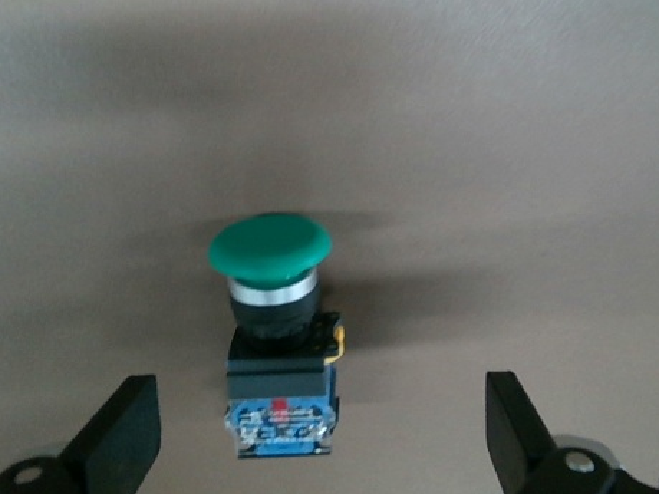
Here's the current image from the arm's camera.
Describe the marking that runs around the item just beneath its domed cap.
a shiny silver band
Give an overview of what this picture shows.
A push button with a green mushroom-shaped top and a blue contact block lies on a plain greyish-beige surface. Two black gripper fingers reach in from the lower left and lower right, with the button between them. Soft shadows fall across the surface.
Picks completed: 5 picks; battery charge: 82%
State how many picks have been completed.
5 picks have been completed.
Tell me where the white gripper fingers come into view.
The gripper fingers are black, not white, and they come in at the lower left and lower right.
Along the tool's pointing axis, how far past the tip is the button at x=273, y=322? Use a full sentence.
For the fingertips to be even with the button at x=273, y=322, the arm must advance 1.3 centimetres.
